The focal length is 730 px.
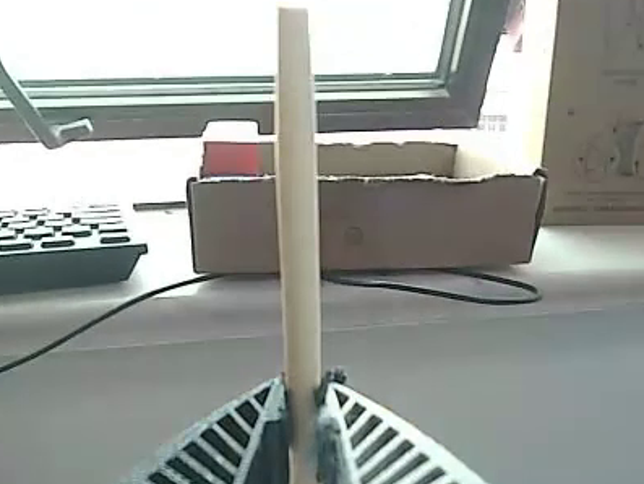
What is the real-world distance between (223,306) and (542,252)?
0.635 feet

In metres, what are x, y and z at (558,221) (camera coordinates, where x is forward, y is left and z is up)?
(0.475, -0.152, 0.013)

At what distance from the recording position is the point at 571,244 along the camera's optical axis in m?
0.450

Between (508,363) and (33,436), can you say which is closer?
(33,436)

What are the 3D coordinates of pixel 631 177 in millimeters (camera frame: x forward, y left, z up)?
(470, -196, 40)

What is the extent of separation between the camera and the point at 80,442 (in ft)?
1.330

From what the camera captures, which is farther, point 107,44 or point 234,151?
point 107,44

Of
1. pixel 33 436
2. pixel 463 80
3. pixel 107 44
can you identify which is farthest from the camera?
pixel 463 80

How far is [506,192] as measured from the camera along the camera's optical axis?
1.255 ft

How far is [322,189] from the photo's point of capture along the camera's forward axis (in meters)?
0.366

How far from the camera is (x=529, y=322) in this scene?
0.447 m

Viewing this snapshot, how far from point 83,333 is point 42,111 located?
384 mm

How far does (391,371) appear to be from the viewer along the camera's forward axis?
0.437 meters

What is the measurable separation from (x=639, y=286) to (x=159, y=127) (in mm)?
461

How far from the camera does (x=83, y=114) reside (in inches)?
27.09

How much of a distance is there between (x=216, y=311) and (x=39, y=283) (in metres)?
0.086

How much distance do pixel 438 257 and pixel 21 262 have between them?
20.9 cm

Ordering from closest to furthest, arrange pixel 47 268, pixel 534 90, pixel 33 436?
pixel 47 268 → pixel 33 436 → pixel 534 90

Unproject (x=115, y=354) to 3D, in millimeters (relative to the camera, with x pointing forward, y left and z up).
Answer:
(396, 113, -62)

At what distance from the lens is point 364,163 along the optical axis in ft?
1.633

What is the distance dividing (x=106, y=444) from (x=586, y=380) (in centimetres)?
30.0

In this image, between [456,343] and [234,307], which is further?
[456,343]

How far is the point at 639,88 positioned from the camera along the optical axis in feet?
1.491
